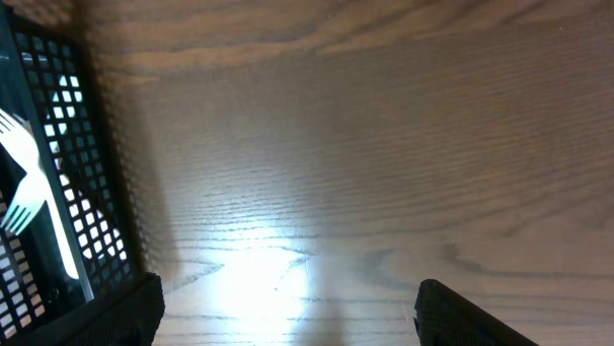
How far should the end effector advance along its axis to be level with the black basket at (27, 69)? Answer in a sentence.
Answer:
The black basket at (27, 69) lies ahead of the gripper tips, along the gripper axis, by 0.163 meters.
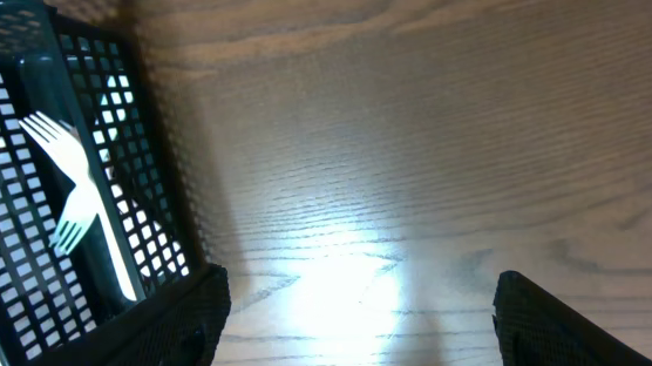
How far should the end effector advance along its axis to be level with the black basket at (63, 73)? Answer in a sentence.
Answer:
The black basket at (63, 73) lies ahead of the gripper tips, along the gripper axis, by 0.150 meters.
